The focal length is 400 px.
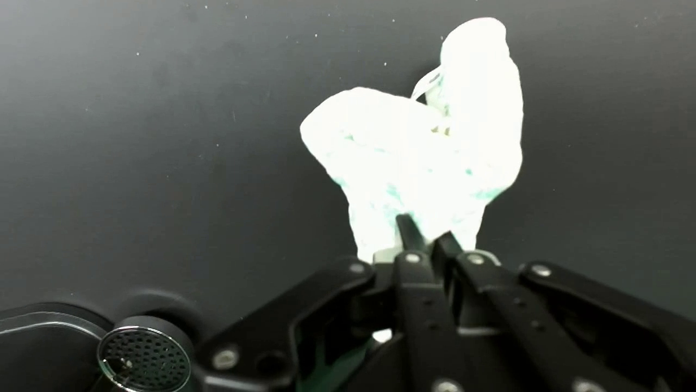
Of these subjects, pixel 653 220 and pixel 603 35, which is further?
pixel 653 220

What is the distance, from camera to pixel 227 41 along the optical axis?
0.300m

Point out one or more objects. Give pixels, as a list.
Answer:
- cloth (419, 147)

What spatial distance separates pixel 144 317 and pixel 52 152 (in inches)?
6.56

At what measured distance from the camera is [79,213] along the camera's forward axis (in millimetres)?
358

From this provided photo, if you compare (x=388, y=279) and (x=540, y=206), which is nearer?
(x=388, y=279)

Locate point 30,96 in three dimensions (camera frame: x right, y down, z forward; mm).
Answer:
(-253, -81, 316)

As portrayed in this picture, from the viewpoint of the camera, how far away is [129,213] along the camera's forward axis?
0.359 meters

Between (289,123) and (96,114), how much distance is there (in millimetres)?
155

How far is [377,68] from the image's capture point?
12.16 inches

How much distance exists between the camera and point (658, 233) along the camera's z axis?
0.369 meters

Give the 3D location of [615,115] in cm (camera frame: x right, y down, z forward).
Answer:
(21.5, -6.7, 32.4)

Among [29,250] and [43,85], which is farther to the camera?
[29,250]

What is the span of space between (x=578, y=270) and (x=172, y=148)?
1.278ft

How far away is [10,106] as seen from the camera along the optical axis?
0.319 m

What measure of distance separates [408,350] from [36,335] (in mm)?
449

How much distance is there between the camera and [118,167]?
0.341 metres

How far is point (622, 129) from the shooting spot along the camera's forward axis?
329 mm
